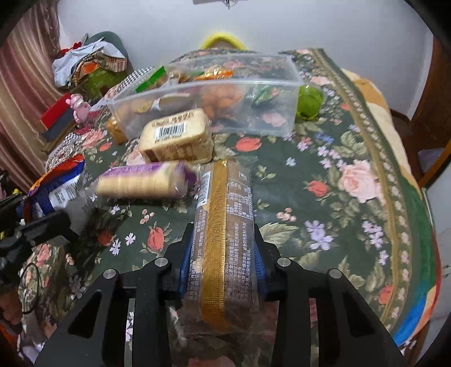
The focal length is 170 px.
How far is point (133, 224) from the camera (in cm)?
14.6
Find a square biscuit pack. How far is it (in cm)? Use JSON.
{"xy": [174, 138], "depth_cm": 15.8}
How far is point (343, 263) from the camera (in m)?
0.09
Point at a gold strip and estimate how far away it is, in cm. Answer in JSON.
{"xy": [222, 234], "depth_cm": 8.9}
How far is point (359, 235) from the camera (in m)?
0.11
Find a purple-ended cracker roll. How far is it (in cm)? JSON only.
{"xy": [143, 183], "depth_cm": 13.8}
